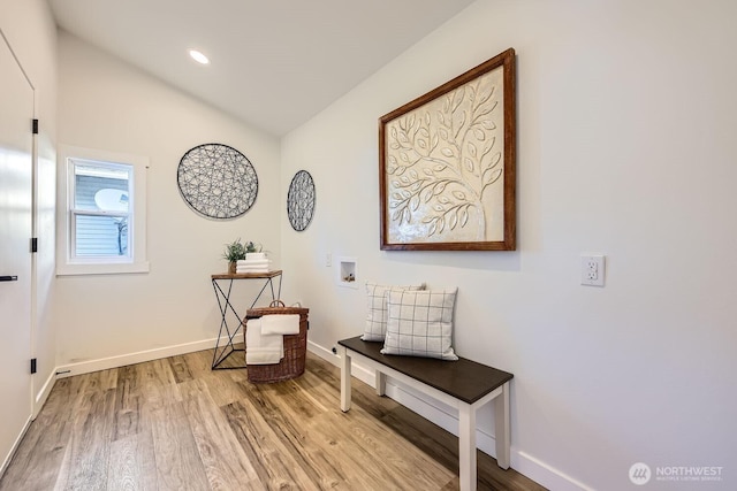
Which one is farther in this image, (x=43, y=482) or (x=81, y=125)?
(x=81, y=125)

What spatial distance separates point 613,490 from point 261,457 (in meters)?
1.60

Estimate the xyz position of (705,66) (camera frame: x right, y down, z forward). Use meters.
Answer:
(1.13, -0.60, 1.01)

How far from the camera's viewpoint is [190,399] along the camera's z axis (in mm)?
2207

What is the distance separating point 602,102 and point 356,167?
1684 millimetres

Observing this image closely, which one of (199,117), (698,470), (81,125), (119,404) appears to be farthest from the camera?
(199,117)

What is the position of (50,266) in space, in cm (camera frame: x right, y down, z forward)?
(-250, 16, 237)

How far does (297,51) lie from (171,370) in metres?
2.92

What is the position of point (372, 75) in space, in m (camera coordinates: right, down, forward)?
(0.03, -1.34, 2.38)

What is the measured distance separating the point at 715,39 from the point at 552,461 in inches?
68.5

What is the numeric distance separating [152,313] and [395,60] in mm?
3199

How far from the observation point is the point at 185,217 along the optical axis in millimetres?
3168

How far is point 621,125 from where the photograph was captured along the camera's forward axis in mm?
1183

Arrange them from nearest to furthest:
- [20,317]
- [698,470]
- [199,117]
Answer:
[698,470], [20,317], [199,117]

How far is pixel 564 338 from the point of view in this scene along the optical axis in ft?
4.37

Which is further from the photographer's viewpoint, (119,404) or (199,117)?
(199,117)

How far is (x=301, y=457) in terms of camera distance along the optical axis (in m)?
1.61

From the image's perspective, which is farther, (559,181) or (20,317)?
(20,317)

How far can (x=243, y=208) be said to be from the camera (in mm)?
3486

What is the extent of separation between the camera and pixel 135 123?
291 centimetres

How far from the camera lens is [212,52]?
2473mm

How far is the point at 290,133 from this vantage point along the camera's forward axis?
3.55 meters

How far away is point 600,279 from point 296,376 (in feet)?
7.43
